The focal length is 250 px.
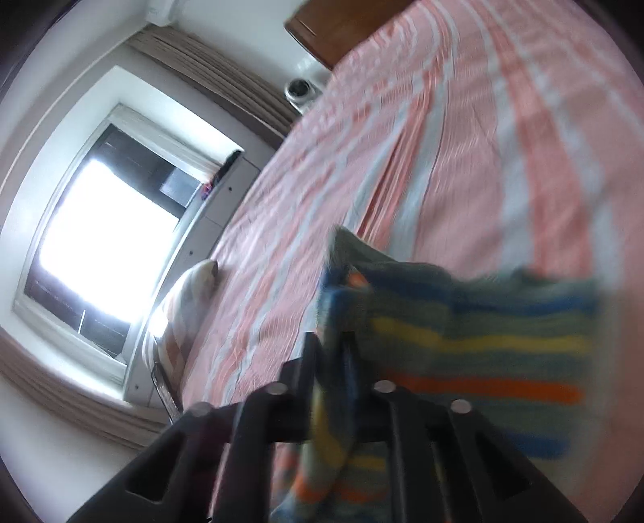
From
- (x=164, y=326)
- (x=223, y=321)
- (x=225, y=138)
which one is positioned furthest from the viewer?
(x=225, y=138)

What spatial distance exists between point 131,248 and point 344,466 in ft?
9.515

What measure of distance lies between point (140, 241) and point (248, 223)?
7.763 feet

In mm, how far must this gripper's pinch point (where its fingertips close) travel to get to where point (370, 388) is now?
57

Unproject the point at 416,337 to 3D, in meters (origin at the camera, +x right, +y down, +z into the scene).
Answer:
(0.051, 0.036, 0.133)

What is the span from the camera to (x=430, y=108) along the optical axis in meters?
0.290

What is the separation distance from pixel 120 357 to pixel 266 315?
319.6cm

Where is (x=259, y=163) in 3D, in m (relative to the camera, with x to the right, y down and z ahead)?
(-0.545, -0.903, 1.876)

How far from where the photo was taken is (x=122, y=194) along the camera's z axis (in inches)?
72.71

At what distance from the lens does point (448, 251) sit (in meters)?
0.176

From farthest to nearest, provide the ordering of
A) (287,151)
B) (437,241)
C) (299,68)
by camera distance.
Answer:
(299,68) > (287,151) > (437,241)

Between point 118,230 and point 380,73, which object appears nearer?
point 380,73

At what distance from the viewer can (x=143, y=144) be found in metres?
1.743

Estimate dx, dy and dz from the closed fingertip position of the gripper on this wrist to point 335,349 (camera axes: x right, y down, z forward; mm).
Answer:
(3, -3, -21)

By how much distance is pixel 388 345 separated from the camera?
0.135m

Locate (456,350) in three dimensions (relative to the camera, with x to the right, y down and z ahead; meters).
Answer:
(0.073, 0.043, 0.123)

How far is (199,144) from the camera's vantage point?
1876 millimetres

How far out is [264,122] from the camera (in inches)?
67.15

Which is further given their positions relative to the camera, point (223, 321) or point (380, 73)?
point (380, 73)

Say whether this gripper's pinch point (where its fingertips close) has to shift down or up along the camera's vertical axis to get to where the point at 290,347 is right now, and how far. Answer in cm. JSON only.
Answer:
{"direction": "down", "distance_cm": 4.0}

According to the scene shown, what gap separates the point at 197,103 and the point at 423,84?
1.908m

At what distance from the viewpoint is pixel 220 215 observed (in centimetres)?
177.5

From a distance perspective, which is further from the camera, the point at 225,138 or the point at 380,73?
the point at 225,138

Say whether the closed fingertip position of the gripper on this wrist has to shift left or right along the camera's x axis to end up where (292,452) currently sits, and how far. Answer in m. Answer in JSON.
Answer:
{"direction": "left", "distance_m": 0.030}

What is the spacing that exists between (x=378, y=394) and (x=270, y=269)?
320 millimetres

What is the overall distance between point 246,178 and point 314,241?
1.782 metres

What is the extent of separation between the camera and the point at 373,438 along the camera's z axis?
0.061 m
